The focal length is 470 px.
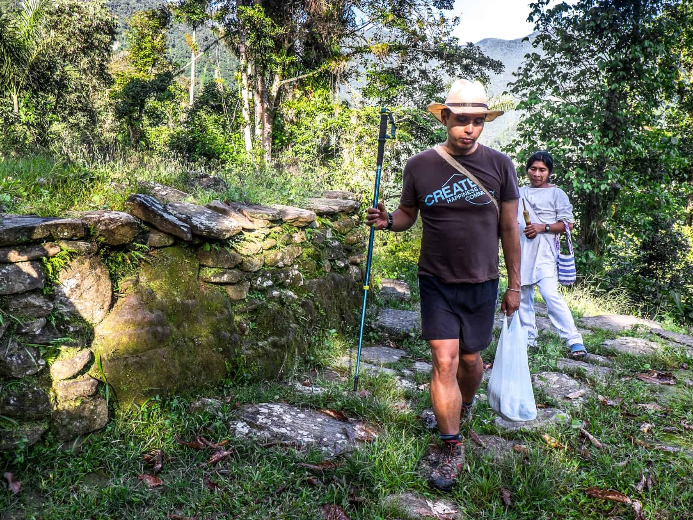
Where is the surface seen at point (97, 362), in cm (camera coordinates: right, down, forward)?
(-146, 60, 275)

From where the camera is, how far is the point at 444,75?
62.7ft

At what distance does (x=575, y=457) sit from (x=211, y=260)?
2.85m

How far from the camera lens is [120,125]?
67.9 ft

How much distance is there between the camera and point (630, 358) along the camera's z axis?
5.03 m

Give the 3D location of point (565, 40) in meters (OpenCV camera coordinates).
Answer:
(4.52, -4.52, 9.82)

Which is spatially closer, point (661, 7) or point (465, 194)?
point (465, 194)

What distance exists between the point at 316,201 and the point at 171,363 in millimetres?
3250

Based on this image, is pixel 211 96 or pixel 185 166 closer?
pixel 185 166

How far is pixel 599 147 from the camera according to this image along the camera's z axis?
9.32m

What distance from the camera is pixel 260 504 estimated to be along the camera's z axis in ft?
7.89

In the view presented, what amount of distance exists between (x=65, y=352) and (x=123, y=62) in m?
29.6

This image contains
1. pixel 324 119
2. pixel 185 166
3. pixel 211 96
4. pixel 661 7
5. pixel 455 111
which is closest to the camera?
pixel 455 111

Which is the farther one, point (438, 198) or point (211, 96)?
point (211, 96)

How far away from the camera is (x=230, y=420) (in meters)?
3.05

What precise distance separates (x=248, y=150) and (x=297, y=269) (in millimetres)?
13411

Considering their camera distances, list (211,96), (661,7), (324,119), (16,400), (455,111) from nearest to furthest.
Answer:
(16,400) → (455,111) → (661,7) → (324,119) → (211,96)

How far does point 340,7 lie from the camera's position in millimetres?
16997

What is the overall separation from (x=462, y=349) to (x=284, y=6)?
18.1m

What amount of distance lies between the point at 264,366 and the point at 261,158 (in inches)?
409

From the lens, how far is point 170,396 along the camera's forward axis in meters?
3.06

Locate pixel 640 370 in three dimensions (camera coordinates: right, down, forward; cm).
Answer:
(292, 110, 475)

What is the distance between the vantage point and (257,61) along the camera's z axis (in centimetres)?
1674
